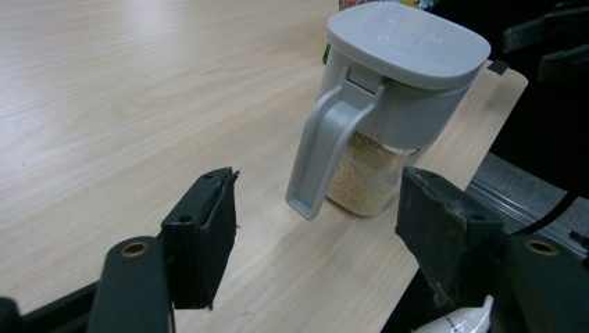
the handle at [327, 151] depth value (cm):
15.1
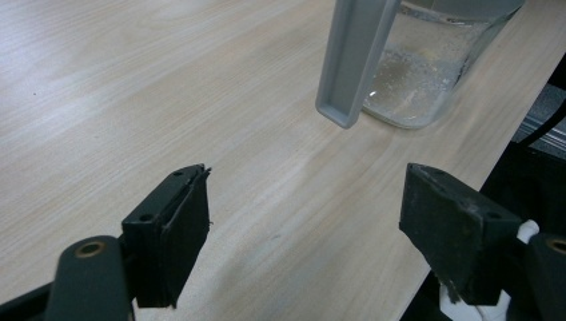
the jar at [429, 74] depth value (cm):
14.1
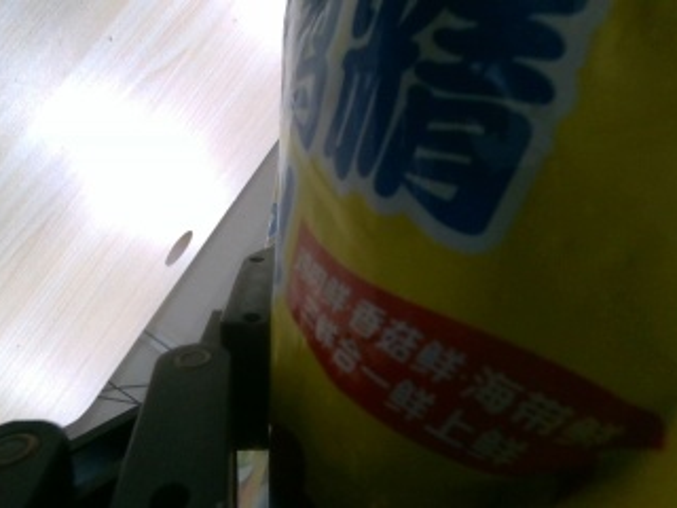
the surface at [155, 81] depth value (cm):
30.5
